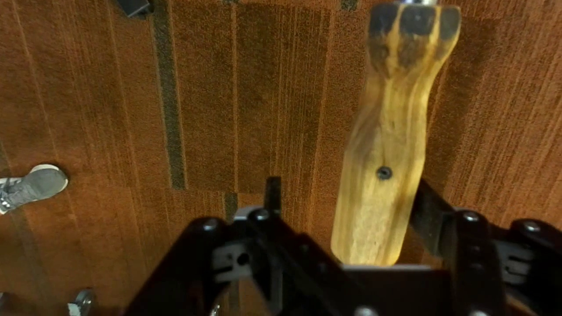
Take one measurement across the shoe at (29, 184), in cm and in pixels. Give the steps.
Actual size: about 9.6 cm
Endpoints: (26, 175), (35, 201)
Size in pixels = sqrt((35 - 26)^2 + (201 - 175)^2) = 28 px
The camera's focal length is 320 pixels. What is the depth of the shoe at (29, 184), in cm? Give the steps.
Distance from the camera = focal length * actual size / size in pixels = 320 * 9.6 / 28 = 109.7 cm
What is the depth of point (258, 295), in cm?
139.4
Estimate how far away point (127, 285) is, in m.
1.38
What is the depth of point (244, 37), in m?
0.92
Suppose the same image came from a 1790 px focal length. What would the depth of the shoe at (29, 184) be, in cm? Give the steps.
Distance from the camera = focal length * actual size / size in pixels = 1790 * 9.6 / 28 = 613.7 cm
